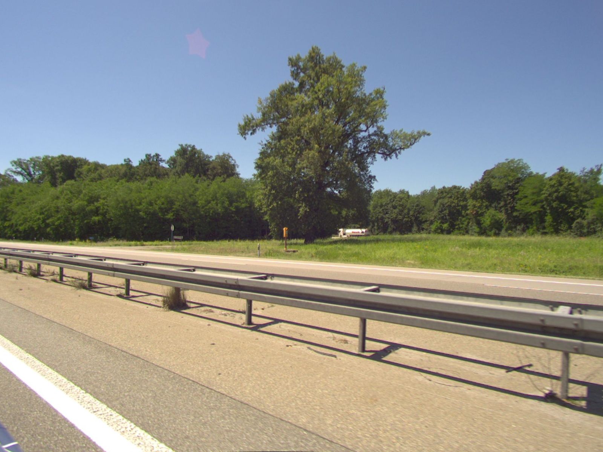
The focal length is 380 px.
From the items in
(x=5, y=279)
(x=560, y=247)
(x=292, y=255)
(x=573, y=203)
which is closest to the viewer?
(x=5, y=279)

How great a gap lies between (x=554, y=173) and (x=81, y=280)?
310 ft

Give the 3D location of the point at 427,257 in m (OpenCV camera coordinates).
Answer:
(8.98, 2.18, 27.60)

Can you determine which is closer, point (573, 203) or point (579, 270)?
point (579, 270)

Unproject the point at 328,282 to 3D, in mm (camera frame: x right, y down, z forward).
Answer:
(859, 1783, 12238)

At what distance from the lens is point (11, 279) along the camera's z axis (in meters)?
11.1

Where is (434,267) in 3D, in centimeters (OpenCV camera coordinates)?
(775, 237, 2250)

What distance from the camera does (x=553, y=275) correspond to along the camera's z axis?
18.3m

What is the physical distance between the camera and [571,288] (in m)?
12.8

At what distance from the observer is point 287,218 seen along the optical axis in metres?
42.3

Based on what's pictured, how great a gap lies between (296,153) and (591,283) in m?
29.5

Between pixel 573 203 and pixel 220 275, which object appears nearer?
pixel 220 275

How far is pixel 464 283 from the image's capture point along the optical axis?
44.2ft

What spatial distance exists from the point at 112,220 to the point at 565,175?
9432 cm

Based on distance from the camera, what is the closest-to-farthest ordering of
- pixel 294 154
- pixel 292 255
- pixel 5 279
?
pixel 5 279 → pixel 292 255 → pixel 294 154

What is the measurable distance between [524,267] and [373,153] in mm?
24436

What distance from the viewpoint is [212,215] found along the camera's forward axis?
3095 inches

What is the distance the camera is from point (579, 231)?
256 feet

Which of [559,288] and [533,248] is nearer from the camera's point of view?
[559,288]

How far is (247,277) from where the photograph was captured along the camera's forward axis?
1330 cm

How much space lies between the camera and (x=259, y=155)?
4457cm

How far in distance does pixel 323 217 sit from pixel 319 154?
7.88 m

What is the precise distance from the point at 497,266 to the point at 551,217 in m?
72.3
